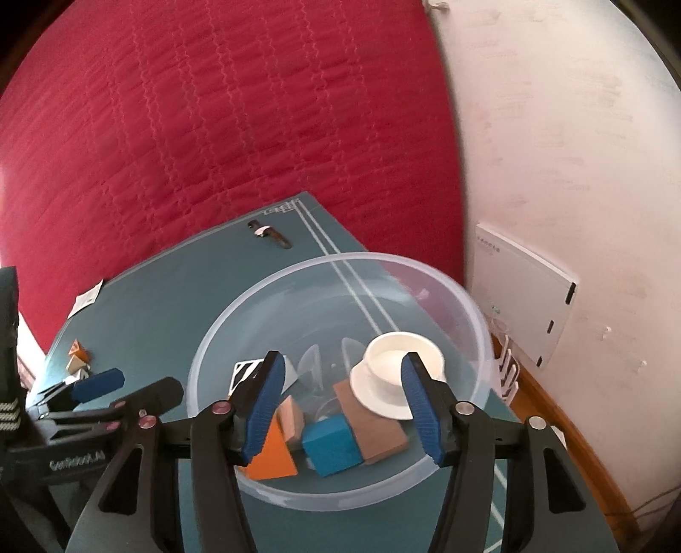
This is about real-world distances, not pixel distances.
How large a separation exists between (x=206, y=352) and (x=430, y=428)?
0.192m

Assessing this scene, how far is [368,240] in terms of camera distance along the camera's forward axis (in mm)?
737

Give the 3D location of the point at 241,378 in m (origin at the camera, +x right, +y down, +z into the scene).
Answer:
(-0.071, 0.065, 0.172)

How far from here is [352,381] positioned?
0.167 meters

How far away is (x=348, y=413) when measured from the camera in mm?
152

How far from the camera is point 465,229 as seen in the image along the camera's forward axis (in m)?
0.842

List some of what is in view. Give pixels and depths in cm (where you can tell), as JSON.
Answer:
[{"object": "orange wedge", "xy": [272, 457], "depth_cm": 12.4}, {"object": "white flanged cup", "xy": [393, 374], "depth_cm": 14.7}, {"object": "clear round plastic bowl", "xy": [340, 272]}, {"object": "brown flat block", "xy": [375, 420], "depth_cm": 14.4}, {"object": "blue cube", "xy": [334, 446], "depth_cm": 13.3}]

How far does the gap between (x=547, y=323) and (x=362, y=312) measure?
662 millimetres

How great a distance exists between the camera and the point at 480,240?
778 mm

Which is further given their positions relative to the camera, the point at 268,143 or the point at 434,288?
the point at 268,143

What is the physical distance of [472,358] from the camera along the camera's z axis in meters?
0.156

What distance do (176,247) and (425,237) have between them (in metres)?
0.719

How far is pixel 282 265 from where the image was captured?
358mm

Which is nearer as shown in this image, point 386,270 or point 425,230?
point 386,270

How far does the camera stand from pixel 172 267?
0.458 m

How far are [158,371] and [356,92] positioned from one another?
697 millimetres

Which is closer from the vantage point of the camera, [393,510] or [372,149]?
[393,510]

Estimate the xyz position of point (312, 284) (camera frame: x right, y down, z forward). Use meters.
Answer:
(-0.028, -0.004, 0.272)
